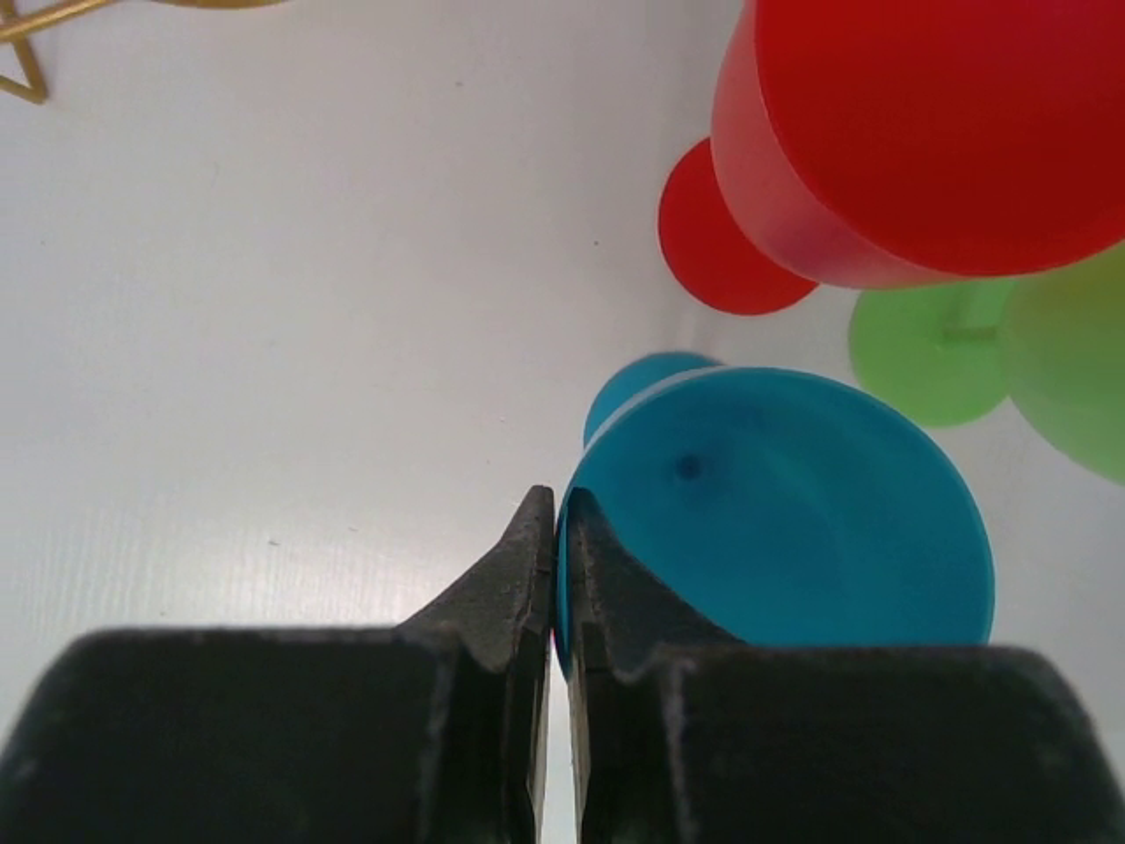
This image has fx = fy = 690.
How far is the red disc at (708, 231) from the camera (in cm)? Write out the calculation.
Actual span ≈ 6.7 cm
Opposite edges: (670, 180), (769, 312)
Span in the image = √((769 − 670)² + (312 − 180)²) = 165 px
Distance = focal length × actual span / span in the image = 690 × 6.7 / 165 = 28.0 cm
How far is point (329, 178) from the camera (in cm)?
28.0
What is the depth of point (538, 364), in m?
0.288
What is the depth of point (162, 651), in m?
0.033
